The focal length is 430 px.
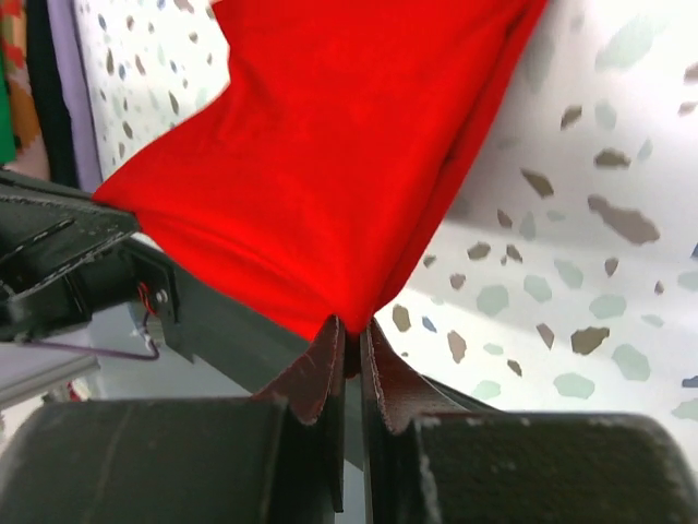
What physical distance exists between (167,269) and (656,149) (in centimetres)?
44.9

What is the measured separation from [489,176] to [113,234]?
8.68 inches

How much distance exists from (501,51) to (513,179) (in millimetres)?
57

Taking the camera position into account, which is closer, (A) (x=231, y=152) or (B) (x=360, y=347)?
(B) (x=360, y=347)

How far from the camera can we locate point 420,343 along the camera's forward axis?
0.277 metres

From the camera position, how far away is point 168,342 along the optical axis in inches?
21.15

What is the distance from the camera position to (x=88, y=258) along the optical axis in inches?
10.12

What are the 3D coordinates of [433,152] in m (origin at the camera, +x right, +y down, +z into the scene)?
(0.034, -0.052, 0.191)

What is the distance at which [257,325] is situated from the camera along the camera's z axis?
0.391m

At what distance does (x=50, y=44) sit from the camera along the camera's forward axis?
45.2 centimetres

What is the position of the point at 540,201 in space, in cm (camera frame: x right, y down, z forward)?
(8.7, -3.2, 20.2)

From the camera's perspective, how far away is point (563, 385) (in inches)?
8.74

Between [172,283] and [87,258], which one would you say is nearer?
[87,258]

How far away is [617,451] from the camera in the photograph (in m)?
0.031

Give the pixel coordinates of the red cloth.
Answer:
[326,165]

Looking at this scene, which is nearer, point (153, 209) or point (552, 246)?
point (552, 246)

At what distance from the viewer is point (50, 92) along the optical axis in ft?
1.523

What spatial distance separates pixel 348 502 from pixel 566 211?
0.539 ft
